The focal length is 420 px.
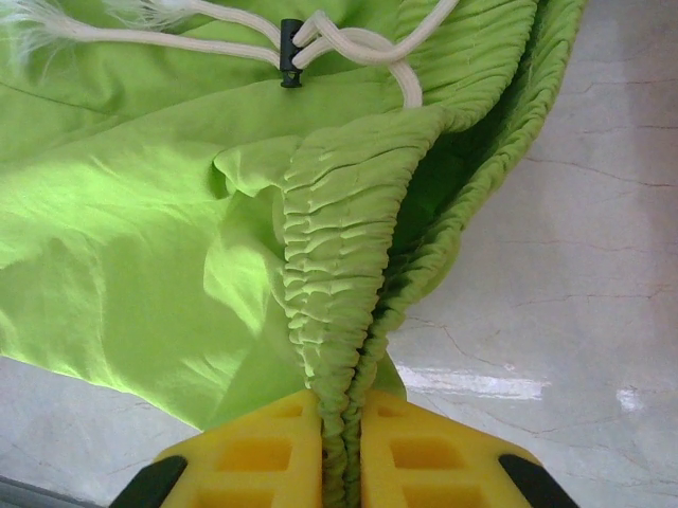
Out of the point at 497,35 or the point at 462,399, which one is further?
the point at 462,399

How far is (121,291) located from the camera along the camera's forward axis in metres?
0.237

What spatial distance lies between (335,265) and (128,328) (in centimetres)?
19.2

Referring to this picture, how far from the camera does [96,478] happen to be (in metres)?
0.309

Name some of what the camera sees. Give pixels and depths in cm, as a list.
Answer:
- black toggle [291,53]: 15.7 cm
- gathered elastic waistband [339,265]: 9.0 cm

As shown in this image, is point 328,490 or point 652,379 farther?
point 652,379

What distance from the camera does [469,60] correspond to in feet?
0.452

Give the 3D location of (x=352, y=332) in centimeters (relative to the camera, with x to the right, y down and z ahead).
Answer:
(0.4, 1.6, 8.5)

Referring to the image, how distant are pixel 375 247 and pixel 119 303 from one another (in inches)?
7.95

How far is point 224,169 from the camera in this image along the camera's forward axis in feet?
0.502

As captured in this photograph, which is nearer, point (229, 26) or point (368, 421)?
point (368, 421)

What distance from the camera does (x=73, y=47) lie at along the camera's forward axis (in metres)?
0.209

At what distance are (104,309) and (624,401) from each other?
0.880 ft

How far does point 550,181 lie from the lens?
6.48 inches

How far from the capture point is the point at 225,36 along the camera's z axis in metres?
0.186

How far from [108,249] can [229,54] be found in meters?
0.128

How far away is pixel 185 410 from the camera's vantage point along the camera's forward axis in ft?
0.729

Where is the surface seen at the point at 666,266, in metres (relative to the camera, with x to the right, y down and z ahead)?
(0.126, 0.004, 0.156)
